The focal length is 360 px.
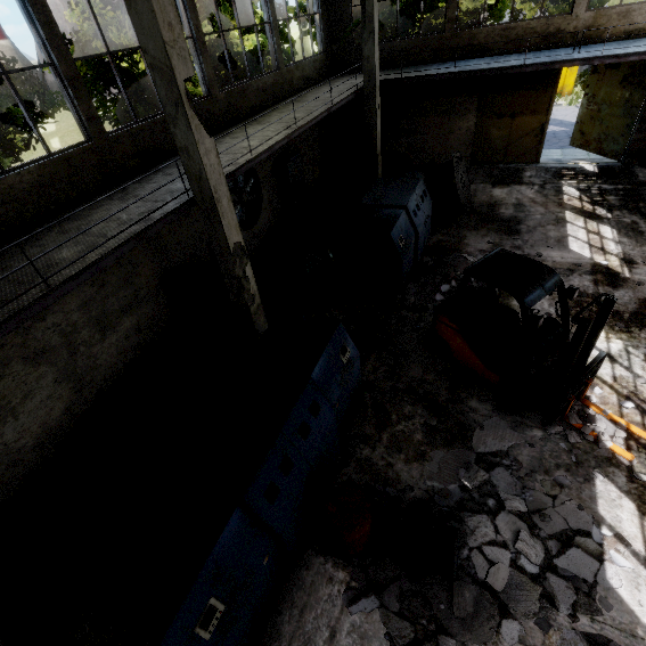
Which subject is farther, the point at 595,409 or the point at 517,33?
the point at 517,33

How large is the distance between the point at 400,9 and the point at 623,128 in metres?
10.9

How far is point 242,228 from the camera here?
1216 centimetres

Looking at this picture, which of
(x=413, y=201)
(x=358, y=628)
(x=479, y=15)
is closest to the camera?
(x=358, y=628)

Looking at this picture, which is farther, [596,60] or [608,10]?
[608,10]

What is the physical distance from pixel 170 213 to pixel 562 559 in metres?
8.02

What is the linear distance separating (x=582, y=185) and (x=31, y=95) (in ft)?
81.2

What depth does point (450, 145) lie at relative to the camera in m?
16.7

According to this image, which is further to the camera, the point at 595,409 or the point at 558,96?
the point at 558,96

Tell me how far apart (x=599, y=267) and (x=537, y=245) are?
68.8 inches

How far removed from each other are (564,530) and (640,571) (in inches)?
34.6

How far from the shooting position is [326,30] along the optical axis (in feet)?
50.4

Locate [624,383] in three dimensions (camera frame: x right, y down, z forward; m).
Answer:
(5.80, 1.16, 7.30)

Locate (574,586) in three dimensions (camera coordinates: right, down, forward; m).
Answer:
(3.33, 3.50, 4.99)

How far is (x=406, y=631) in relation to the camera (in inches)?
188

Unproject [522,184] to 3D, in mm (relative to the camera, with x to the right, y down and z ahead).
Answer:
(7815, -5497, 14822)

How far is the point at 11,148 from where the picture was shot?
57.8 ft

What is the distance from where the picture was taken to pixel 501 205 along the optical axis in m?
13.6

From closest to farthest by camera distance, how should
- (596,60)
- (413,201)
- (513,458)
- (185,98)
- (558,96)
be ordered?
(185,98) < (513,458) < (413,201) < (596,60) < (558,96)

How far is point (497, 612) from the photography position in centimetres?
485

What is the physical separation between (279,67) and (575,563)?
15.3m

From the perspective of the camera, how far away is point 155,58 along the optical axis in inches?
207

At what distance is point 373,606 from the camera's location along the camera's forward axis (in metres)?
5.02
